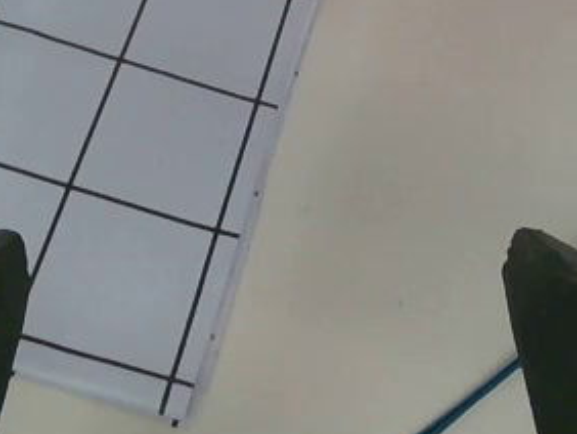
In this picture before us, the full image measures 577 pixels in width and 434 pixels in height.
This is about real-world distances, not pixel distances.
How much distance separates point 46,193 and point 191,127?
3.42 inches

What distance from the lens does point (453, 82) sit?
48.8 cm

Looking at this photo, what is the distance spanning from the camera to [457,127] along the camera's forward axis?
1.568ft

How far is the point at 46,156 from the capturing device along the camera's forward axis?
1.407ft

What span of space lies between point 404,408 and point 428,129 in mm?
161

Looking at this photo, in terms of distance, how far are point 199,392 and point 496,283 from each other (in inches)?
6.83

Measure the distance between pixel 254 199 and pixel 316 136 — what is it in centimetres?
5.4

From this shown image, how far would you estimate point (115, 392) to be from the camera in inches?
15.59

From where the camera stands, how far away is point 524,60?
1.651 feet

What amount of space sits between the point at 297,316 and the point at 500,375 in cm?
11.2

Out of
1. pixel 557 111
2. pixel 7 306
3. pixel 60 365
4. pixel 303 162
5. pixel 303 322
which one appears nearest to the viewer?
pixel 7 306

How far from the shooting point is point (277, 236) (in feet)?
1.433

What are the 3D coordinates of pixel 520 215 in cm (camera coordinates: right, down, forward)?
(13.4, -0.1, 46.6)

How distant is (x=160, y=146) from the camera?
44.1cm

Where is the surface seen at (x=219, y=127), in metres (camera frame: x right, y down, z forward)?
(-0.039, -0.051, 0.451)

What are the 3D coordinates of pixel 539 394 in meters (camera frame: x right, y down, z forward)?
(0.041, 0.029, 0.135)

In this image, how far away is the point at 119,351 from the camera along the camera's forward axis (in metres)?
0.403

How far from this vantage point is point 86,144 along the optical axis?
0.435 meters

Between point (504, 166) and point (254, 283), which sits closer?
point (254, 283)

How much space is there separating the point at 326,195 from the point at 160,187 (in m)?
0.092

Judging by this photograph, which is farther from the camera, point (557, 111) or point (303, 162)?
point (557, 111)

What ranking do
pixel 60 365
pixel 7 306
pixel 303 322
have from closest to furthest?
1. pixel 7 306
2. pixel 60 365
3. pixel 303 322
